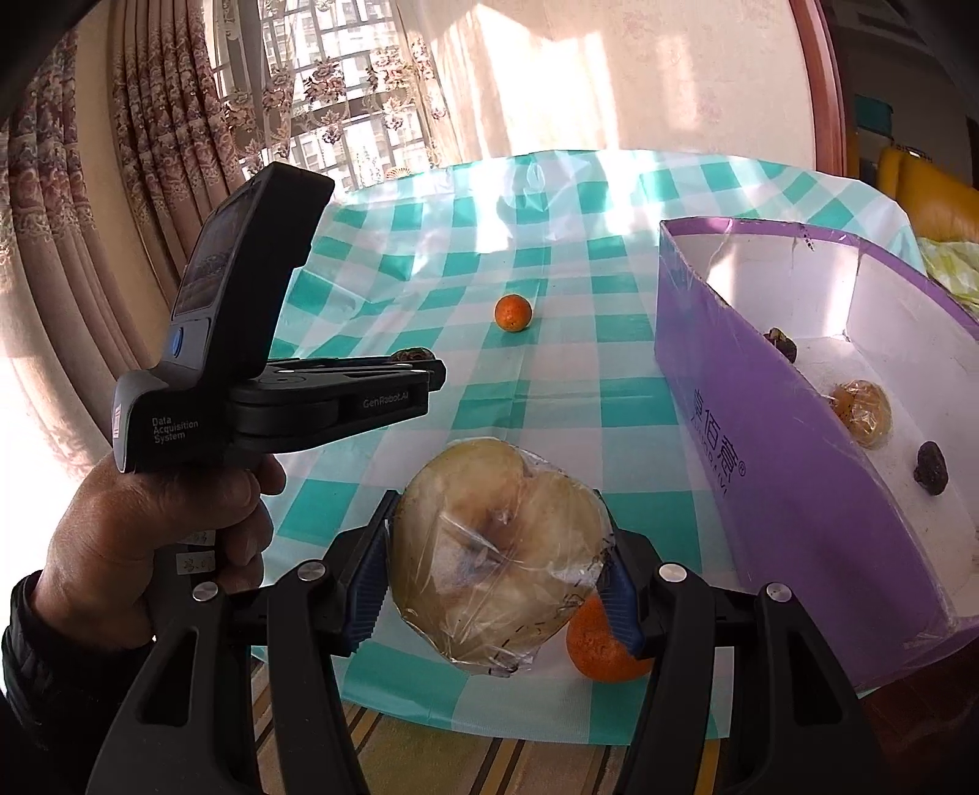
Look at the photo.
Along the viewing direction, how far away is the dark wrinkled fruit at <776, 335>? A rough figure will do.
Answer: 253 millimeters
What's the minimum gripper opening that fits around the small orange at <511, 313>? A rough figure will do.
Answer: 37 millimeters
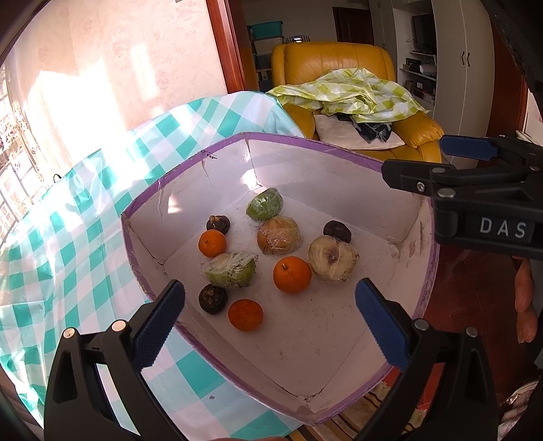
Along the viewing direction, how far away is the dark round fruit at <334, 228>? A rough figure will do.
Answer: 271 millimeters
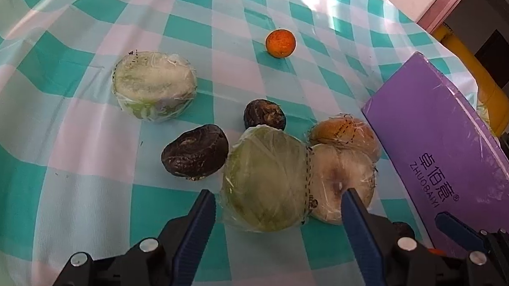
Along the viewing direction, how far away is the yellow seat? A rough figure will do.
Answer: 1176 millimeters
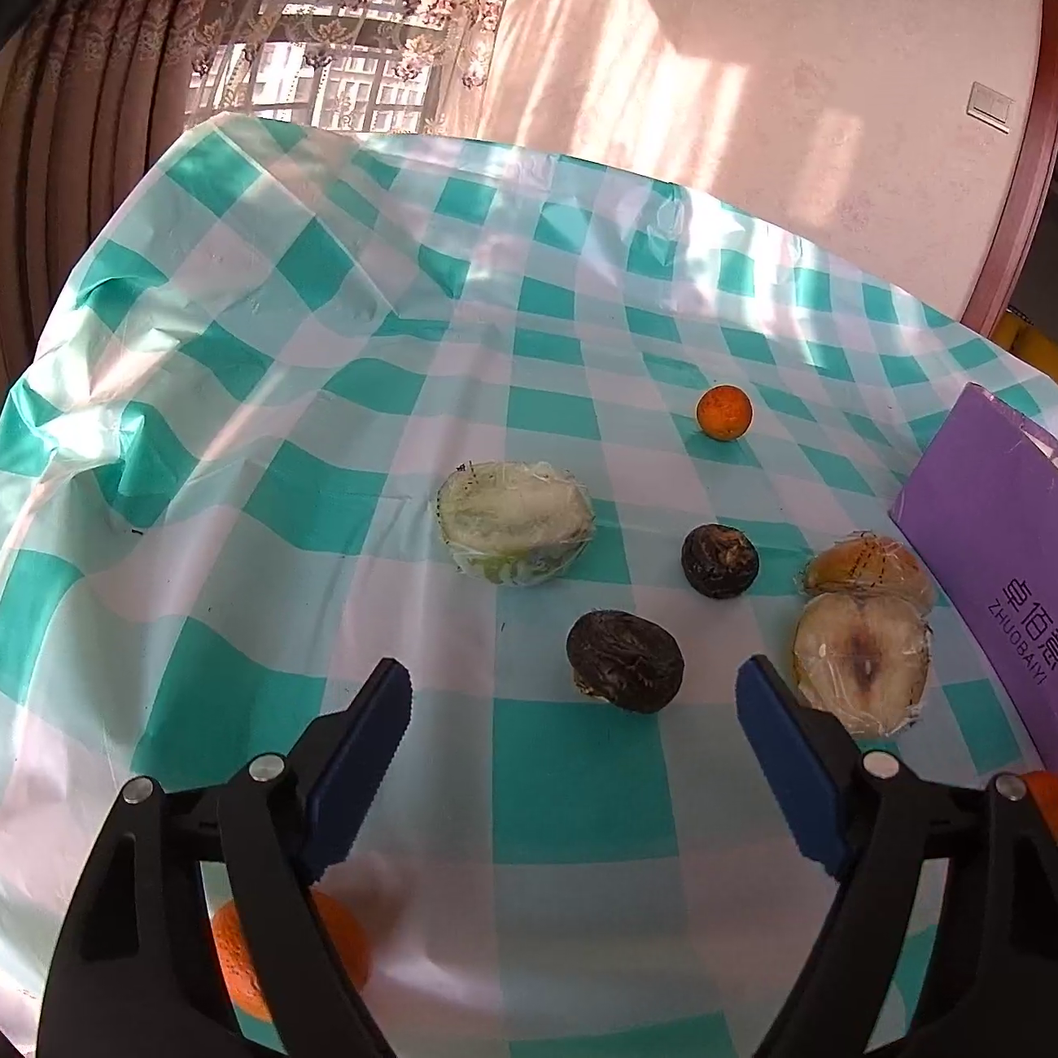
Along the viewing direction, how far away is the purple-rimmed cardboard box? A rough figure will do.
Answer: 236 millimeters
